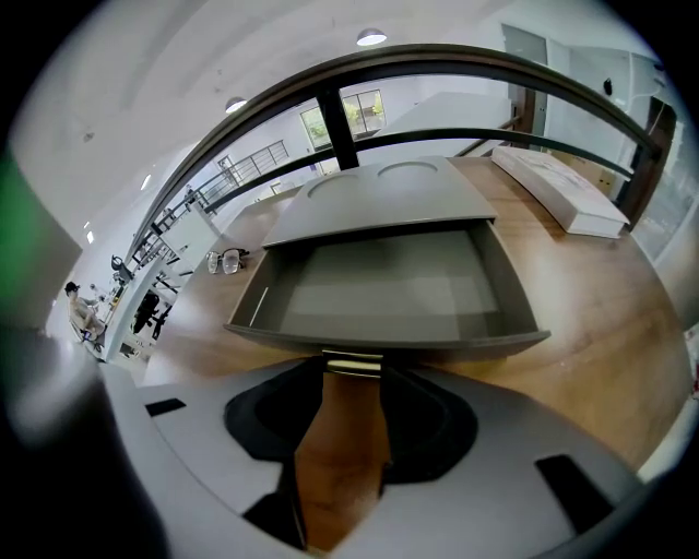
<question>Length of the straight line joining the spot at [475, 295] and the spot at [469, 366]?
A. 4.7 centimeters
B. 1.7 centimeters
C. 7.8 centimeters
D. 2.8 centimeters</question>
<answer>A.</answer>
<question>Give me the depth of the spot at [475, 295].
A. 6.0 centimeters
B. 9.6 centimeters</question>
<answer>B.</answer>
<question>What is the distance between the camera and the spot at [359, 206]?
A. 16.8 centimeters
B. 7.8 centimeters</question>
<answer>A.</answer>
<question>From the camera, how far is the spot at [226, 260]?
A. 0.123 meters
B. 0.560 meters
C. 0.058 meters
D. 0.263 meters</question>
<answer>D.</answer>
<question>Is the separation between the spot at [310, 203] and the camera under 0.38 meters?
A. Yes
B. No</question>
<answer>A.</answer>
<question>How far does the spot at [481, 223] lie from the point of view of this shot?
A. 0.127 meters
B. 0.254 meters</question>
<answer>A.</answer>
